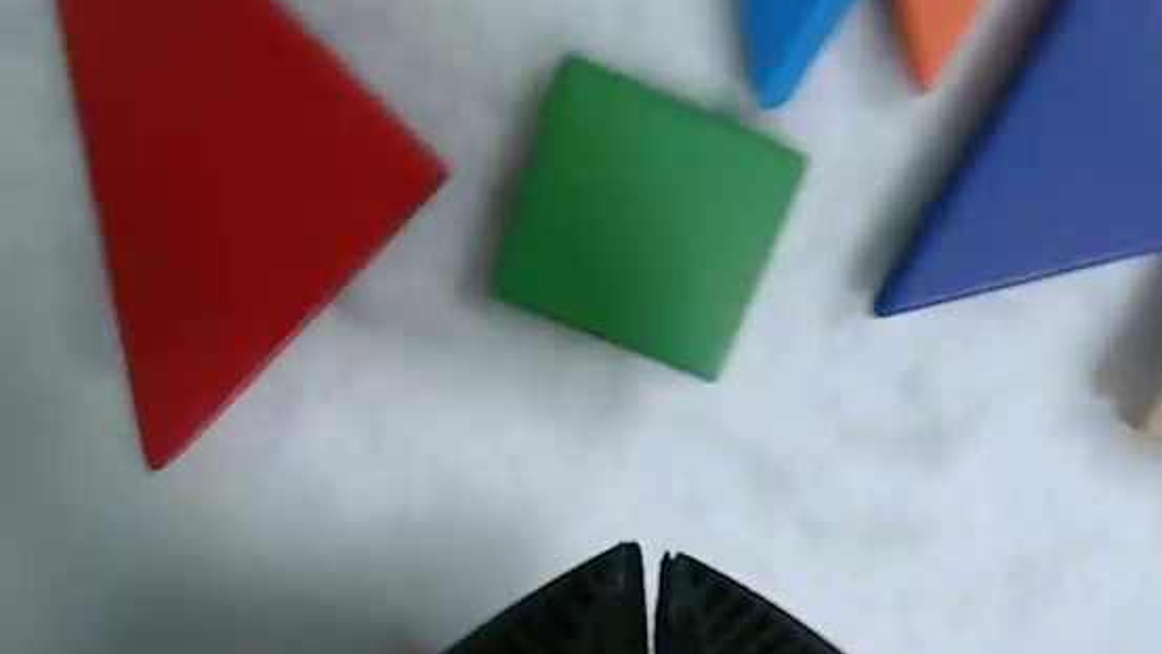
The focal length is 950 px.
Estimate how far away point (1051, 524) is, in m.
0.16
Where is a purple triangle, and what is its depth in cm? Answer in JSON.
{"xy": [1074, 154], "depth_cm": 13.2}
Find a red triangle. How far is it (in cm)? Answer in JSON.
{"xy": [211, 167], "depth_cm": 13.4}
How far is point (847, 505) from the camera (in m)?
0.16
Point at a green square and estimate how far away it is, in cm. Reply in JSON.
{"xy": [650, 215], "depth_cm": 13.5}
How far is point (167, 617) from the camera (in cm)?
16.8
